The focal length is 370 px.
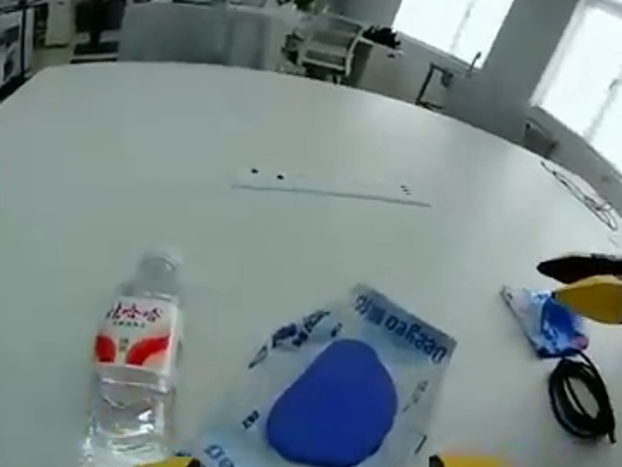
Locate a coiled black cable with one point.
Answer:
(581,402)

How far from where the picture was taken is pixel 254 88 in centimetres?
75.1

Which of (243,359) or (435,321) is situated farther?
(435,321)

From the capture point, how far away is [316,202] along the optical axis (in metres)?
0.434

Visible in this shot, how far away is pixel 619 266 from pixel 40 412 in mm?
428

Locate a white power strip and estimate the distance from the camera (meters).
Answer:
[331,190], 0.468 meters

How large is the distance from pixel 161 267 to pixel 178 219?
0.380 feet

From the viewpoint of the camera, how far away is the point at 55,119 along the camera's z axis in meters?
0.459

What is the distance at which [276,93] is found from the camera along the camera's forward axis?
0.757 metres

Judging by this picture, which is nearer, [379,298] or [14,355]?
[14,355]

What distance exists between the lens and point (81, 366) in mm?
198

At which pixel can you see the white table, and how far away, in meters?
(12, 219), 0.278 meters

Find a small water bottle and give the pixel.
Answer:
(131,367)

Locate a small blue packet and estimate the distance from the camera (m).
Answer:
(545,317), 0.374 m

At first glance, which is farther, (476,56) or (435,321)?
(476,56)

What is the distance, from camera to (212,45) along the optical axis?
3.024 ft

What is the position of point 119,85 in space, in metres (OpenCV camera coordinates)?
(-0.378, -0.316, 0.619)

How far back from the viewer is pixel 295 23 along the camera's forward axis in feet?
9.241

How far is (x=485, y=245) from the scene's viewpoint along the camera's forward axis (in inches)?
19.37

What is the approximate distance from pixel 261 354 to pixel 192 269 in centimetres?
10.3

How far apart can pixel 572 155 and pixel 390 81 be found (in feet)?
5.902

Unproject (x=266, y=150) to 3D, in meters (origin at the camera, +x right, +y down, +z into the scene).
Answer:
(-0.064, -0.120, 0.511)
